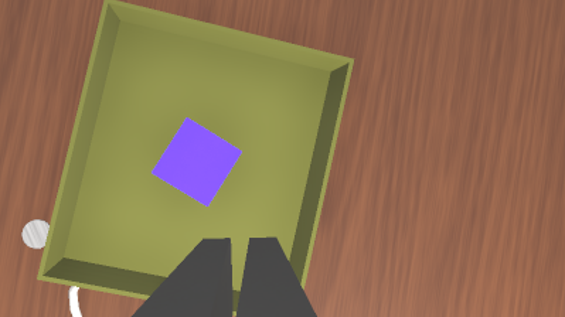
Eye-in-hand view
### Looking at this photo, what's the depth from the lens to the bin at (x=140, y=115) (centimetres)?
47.0

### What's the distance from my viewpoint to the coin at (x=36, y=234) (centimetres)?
46.5

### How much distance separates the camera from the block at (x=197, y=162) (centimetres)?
43.3

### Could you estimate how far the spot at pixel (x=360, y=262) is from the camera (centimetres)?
49.6

